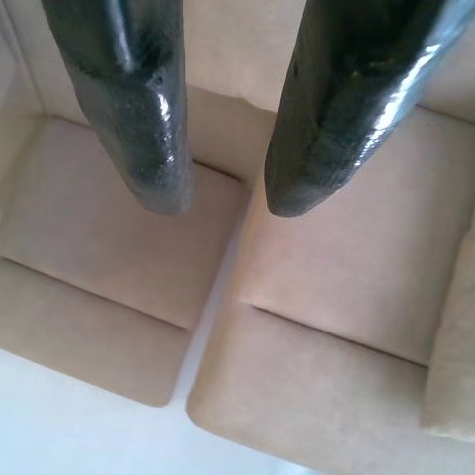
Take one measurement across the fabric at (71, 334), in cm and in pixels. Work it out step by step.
Real size ≈ 19.6 cm
Opposite edges: (58, 370), (88, 293)
Apparent size = √((88 − 58)² + (370 − 293)²) = 83 px
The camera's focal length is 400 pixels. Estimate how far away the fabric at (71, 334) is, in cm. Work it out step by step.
Distance from the camera = focal length × real size / apparent size = 400 × 19.6 / 83 = 94.5 cm
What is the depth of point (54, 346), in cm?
93.5
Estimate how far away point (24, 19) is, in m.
0.78
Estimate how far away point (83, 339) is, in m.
0.94
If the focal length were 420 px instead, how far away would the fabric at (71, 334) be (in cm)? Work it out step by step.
Distance from the camera = focal length × real size / apparent size = 420 × 19.6 / 83 = 99.2 cm
